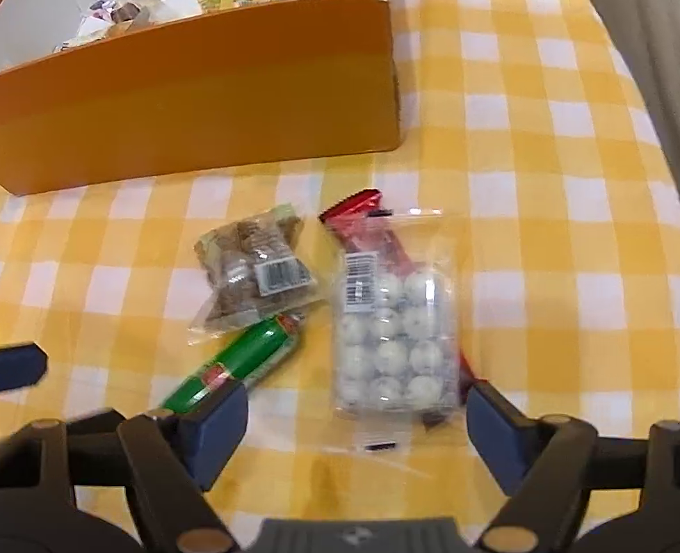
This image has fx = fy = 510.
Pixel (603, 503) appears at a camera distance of 19 cm.
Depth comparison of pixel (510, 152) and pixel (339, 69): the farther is pixel (510, 152).
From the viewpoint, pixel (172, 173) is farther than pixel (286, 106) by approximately 5 cm.
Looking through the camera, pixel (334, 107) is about 26 cm away.
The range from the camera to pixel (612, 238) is 25 cm.
